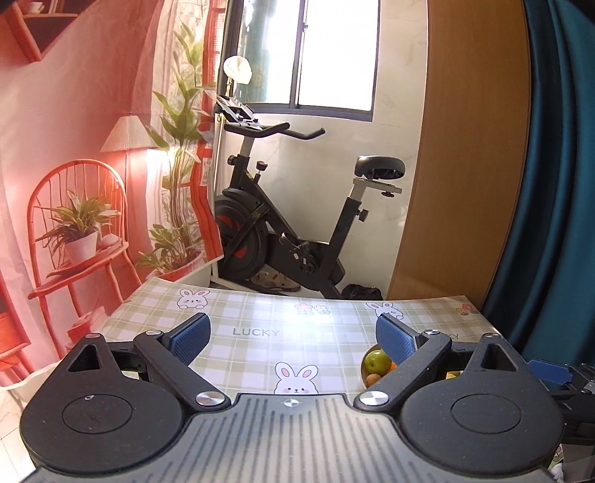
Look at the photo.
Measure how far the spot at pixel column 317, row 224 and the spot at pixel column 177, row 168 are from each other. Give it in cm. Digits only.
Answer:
83.5
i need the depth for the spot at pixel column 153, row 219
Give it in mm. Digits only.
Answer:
1062
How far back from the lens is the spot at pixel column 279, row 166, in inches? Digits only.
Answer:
61.4
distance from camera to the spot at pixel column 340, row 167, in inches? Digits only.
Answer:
55.5
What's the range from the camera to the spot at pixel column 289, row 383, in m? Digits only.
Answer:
0.430
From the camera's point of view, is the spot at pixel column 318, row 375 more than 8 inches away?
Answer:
Yes
